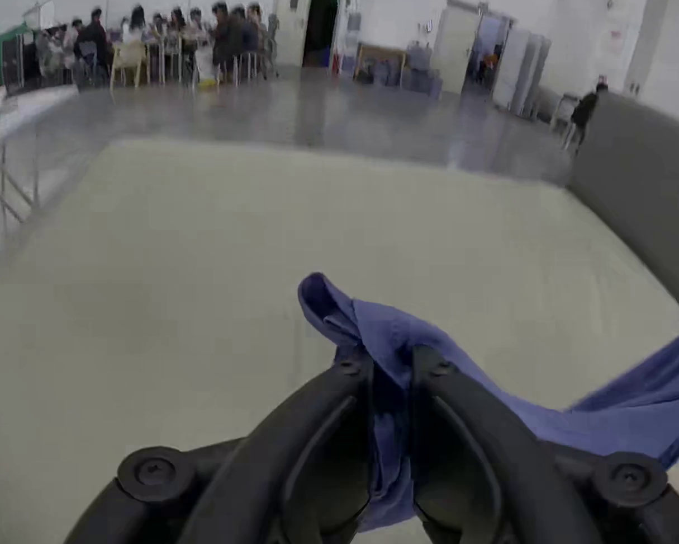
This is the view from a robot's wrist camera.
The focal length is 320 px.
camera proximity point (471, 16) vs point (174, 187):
point (174, 187)
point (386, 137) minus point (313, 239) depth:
7.5 ft
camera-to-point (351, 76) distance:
18.4 ft
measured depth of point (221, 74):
12.8 ft
